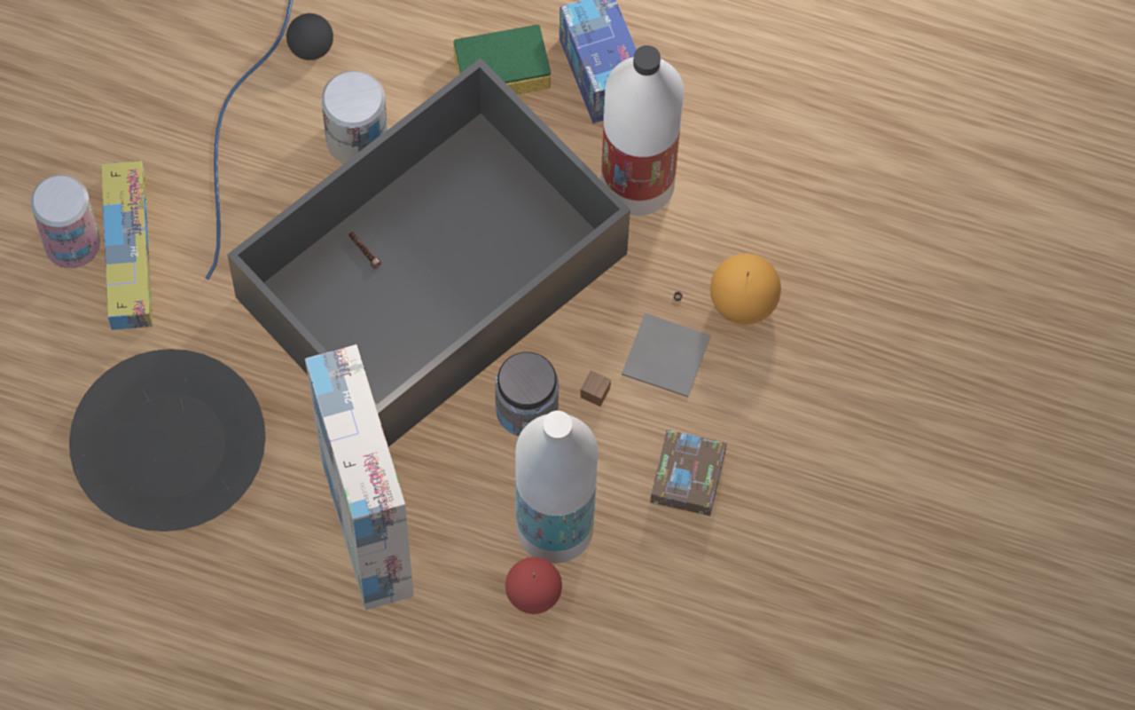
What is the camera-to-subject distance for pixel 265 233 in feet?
12.197

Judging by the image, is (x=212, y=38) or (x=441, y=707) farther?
(x=212, y=38)

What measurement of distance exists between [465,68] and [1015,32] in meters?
0.670

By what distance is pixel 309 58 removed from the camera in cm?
390.9

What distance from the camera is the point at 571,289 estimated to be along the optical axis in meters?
3.795

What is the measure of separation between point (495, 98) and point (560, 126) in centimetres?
11.2

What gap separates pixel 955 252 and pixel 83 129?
1043mm

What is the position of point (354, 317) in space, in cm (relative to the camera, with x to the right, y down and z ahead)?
(-24.8, -4.4, 380.4)

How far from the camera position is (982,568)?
145.54 inches

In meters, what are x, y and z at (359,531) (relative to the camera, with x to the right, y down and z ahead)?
(-0.218, 0.184, 3.433)

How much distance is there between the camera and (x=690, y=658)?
143.72 inches

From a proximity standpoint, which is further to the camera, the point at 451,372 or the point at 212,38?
the point at 212,38

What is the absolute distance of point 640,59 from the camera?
3.593 metres

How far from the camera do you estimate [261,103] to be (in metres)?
3.915

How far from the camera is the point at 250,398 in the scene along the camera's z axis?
3.744 metres

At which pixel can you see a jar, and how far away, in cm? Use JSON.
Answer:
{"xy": [525, 390], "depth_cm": 367.2}

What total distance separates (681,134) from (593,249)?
0.240 m
